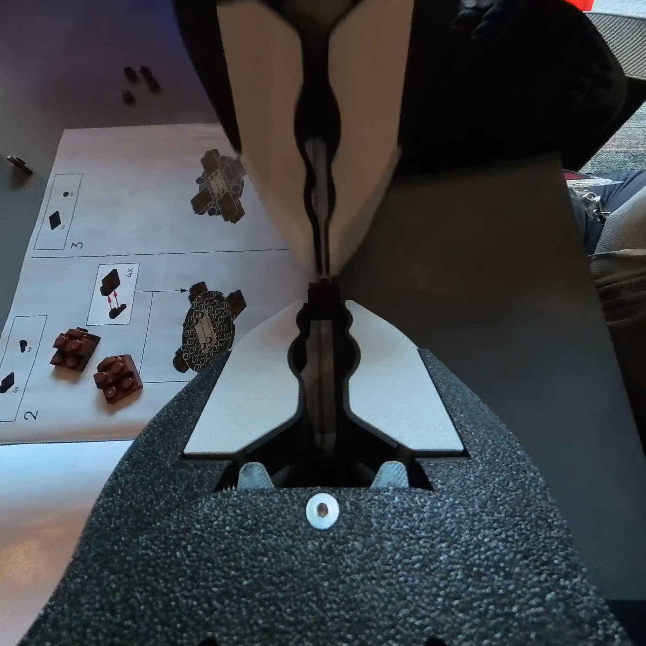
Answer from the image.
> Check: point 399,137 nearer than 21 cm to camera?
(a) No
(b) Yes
b
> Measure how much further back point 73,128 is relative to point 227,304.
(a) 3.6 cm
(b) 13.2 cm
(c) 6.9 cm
a
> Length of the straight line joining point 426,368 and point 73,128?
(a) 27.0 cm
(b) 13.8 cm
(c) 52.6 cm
a
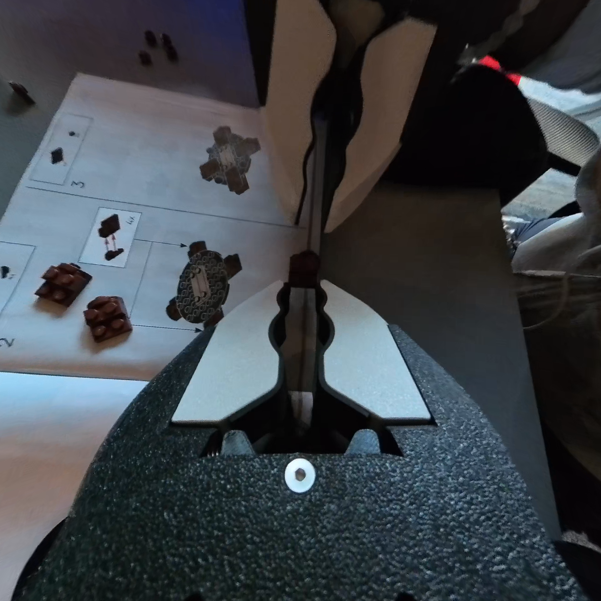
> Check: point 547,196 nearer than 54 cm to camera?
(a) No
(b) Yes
a
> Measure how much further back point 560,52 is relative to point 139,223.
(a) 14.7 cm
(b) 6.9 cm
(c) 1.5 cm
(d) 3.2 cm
d
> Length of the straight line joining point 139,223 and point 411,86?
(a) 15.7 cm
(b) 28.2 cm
a
